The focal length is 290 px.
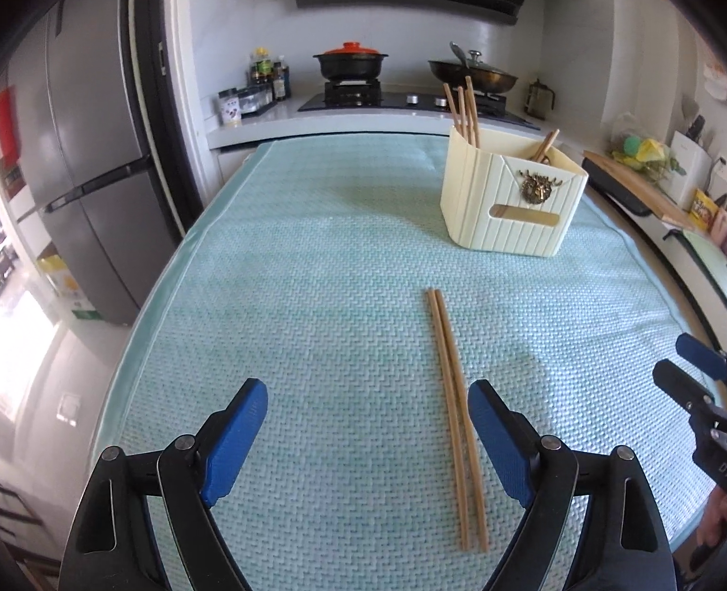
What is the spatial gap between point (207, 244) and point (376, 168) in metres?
0.33

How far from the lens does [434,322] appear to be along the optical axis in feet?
0.84

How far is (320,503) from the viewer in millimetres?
152

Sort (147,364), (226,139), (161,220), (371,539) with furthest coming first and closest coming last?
(161,220) → (226,139) → (147,364) → (371,539)

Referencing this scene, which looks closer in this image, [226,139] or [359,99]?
[226,139]

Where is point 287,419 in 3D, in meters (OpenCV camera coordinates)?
(-0.057, 0.091, 0.196)

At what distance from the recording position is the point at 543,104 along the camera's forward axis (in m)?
0.87

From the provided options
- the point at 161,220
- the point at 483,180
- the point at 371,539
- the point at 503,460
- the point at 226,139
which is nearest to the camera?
the point at 503,460

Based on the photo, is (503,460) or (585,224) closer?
(503,460)

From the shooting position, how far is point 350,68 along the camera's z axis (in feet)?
2.32

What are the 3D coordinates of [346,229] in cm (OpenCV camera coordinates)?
(-2.2, -8.3, 35.8)

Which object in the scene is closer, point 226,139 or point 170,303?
point 170,303

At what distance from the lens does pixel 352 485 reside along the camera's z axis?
163 mm

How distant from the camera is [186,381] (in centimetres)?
21.4

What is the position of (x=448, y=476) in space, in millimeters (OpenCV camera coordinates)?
(58, 122, 163)

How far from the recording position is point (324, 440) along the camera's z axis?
186mm

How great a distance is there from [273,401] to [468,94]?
1.422 ft

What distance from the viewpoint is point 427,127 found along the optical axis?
646 mm

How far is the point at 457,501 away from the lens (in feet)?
0.49

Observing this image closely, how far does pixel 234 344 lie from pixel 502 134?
419 mm

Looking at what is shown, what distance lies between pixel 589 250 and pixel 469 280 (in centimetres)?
25.2

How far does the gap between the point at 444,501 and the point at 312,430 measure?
107 millimetres

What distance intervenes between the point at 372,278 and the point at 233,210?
10.44 inches
